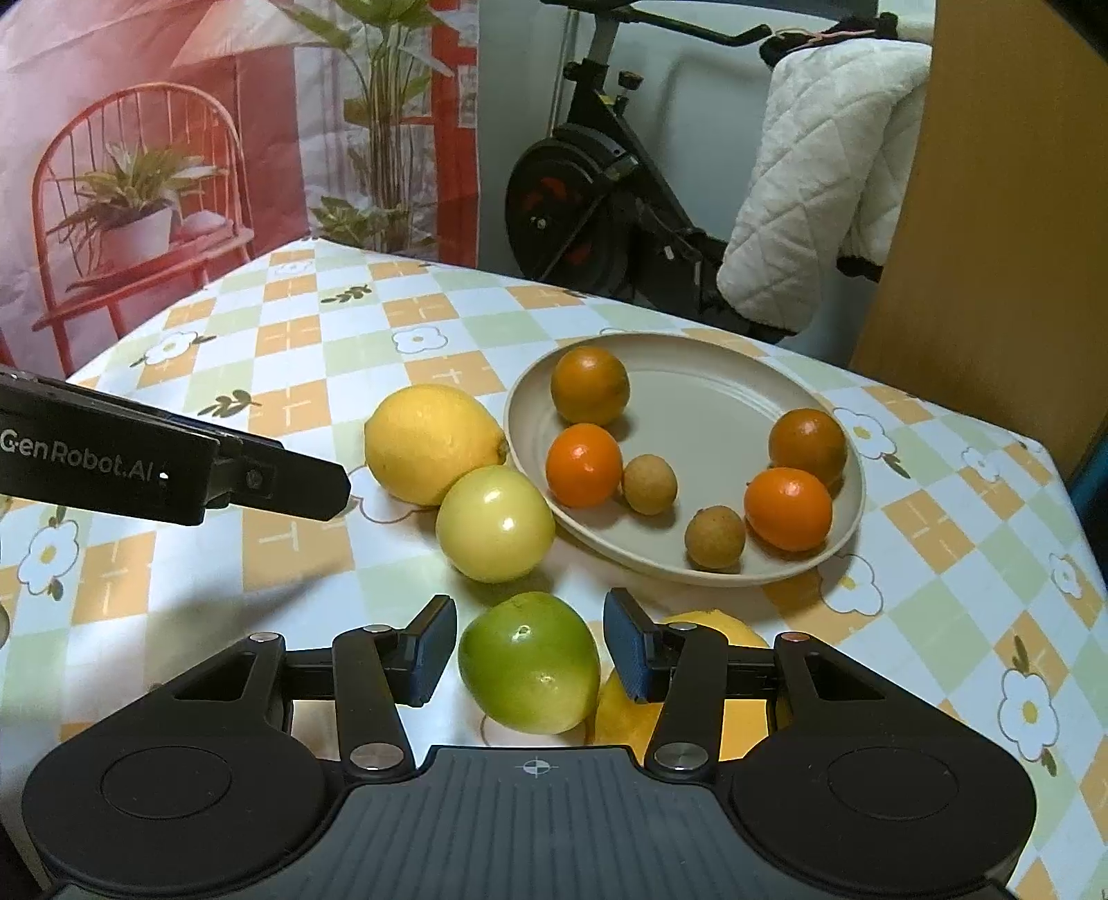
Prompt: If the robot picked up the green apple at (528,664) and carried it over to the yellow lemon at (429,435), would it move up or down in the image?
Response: Up

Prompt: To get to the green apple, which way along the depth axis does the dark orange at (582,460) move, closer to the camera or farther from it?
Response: Closer

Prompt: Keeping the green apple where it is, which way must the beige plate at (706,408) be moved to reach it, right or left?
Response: Left

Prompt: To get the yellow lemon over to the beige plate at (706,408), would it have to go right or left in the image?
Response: Right

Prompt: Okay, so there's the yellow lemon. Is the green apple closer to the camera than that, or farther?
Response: Closer

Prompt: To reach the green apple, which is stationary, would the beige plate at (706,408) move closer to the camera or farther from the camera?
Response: Closer

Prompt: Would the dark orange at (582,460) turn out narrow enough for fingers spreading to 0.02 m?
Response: No

